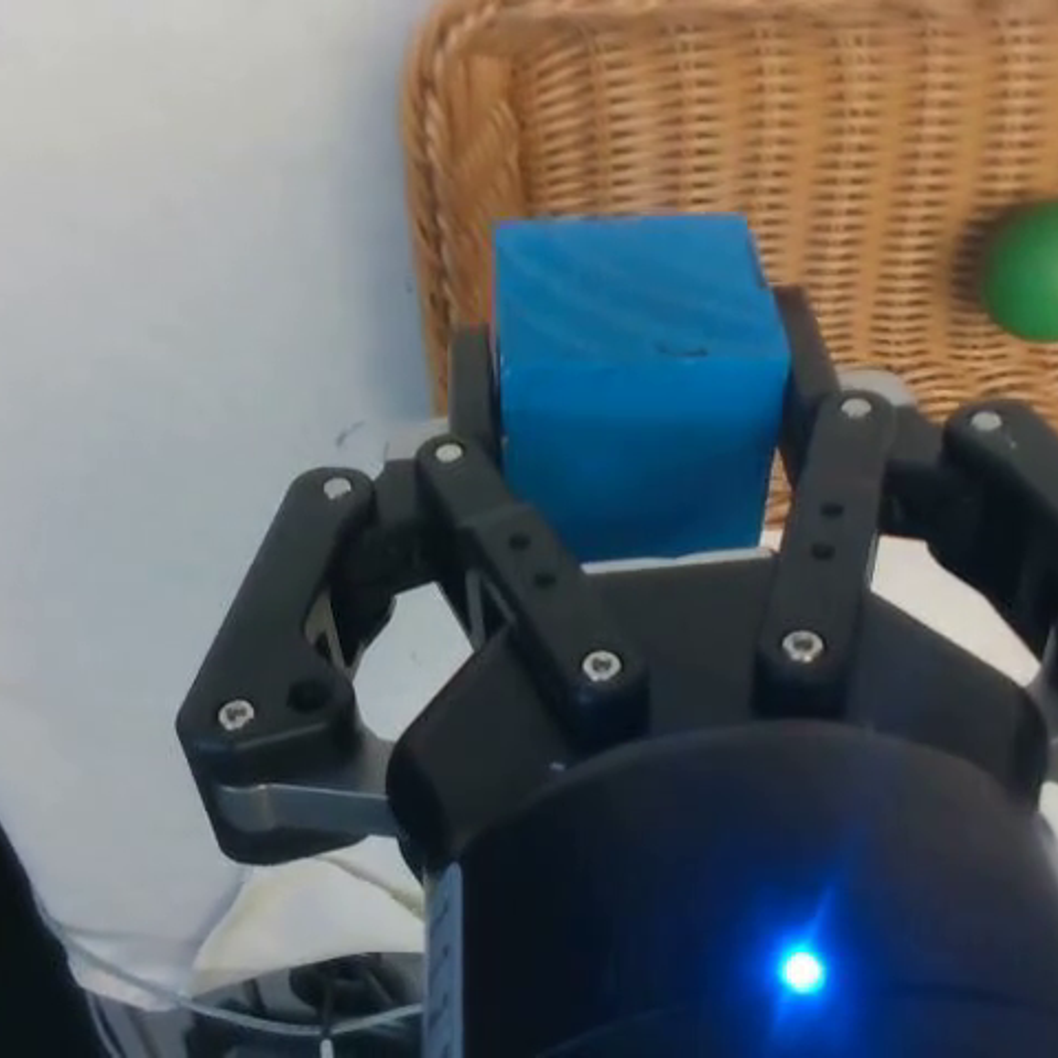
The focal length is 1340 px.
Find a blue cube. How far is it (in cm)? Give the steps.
Position in the image: (640, 373)
Opposite edges: (499, 392), (786, 382)
Apparent size = sqrt((786 - 499)**2 + (392 - 382)**2) = 287 px
Physical size ~ 4.1 cm
Depth = focal length * physical size / apparent size = 1340 * 4.1 / 287 = 19.1 cm
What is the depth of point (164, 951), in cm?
78.3
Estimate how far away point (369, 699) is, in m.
0.63
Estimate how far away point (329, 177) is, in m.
0.46
